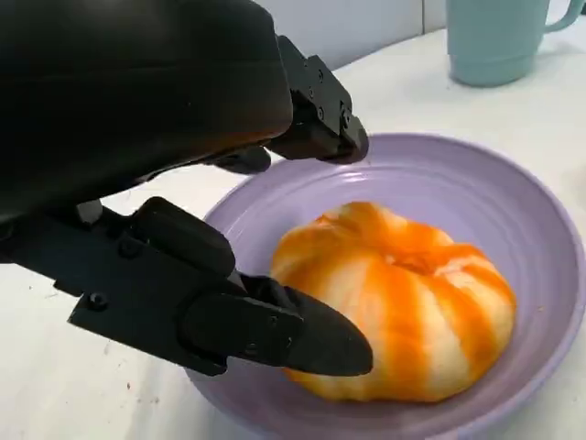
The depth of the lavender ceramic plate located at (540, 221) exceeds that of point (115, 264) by 9.8 cm.
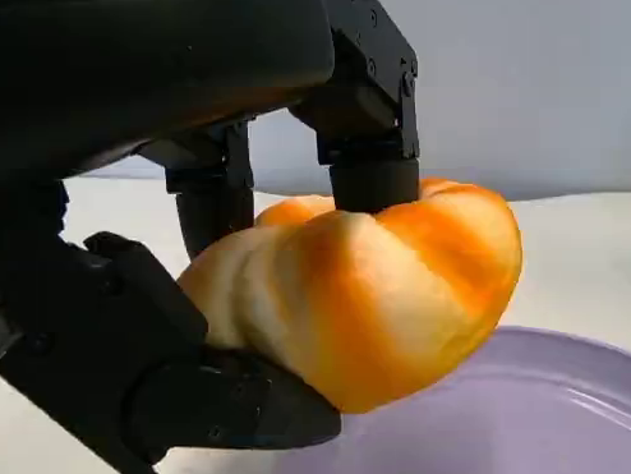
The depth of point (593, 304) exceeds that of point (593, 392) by 7.7 cm.
